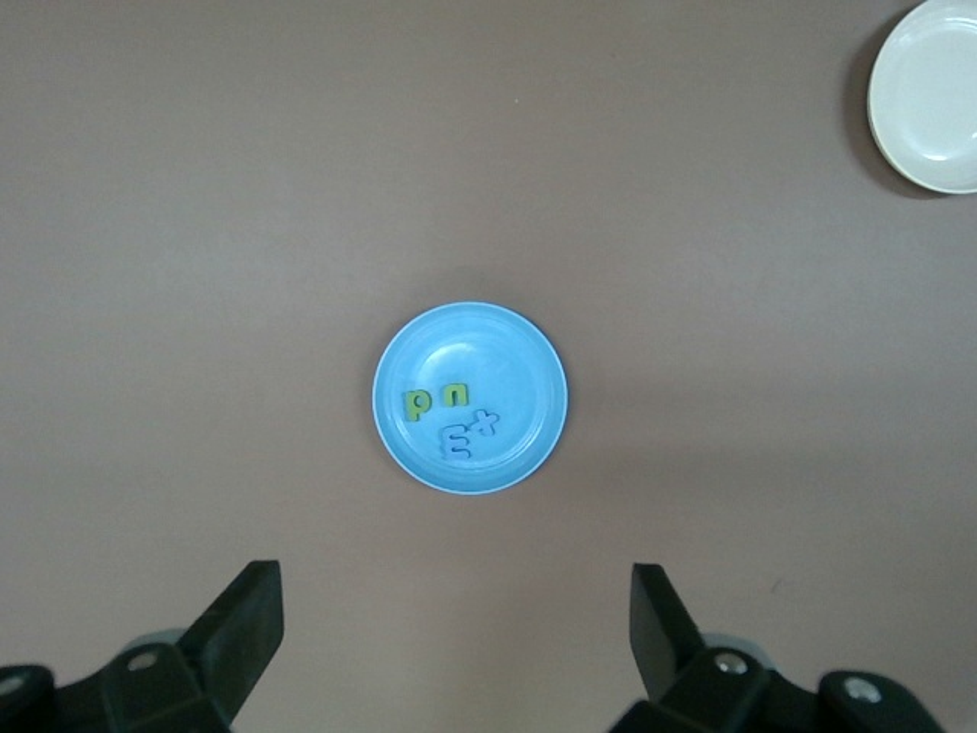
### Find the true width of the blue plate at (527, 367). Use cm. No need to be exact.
20 cm

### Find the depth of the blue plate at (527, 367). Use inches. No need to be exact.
25 in

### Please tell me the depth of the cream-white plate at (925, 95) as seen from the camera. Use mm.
620 mm

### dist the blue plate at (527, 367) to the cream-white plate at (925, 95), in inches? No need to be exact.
20 in

